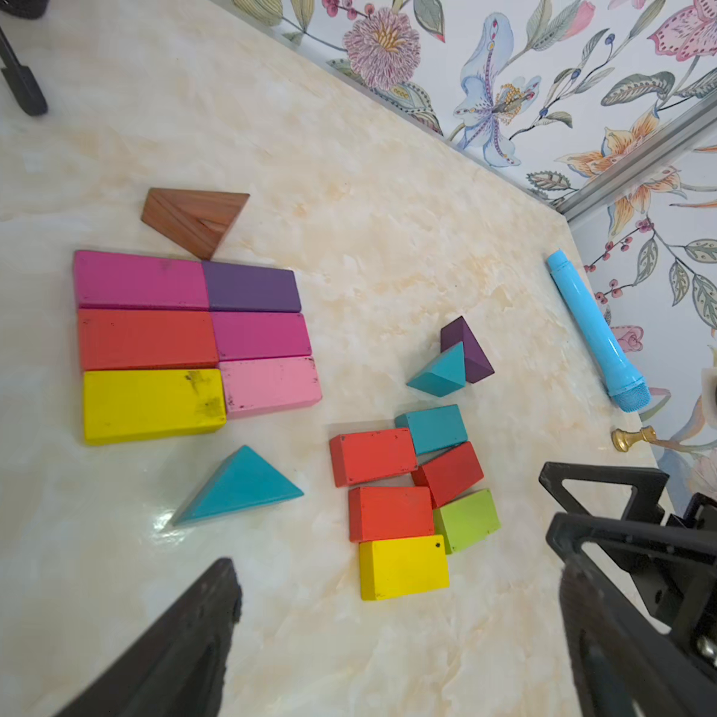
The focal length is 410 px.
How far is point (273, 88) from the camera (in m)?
0.36
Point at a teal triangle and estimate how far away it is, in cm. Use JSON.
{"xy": [245, 485], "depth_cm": 19.7}
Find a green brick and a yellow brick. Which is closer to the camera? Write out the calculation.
Green brick: pixel (466, 518), depth: about 30.0 cm
Yellow brick: pixel (144, 402), depth: about 19.6 cm
Depths: 19.6 < 30.0
Answer: yellow brick
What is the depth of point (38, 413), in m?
0.18
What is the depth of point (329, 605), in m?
0.23
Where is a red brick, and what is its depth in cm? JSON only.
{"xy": [390, 513], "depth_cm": 26.2}
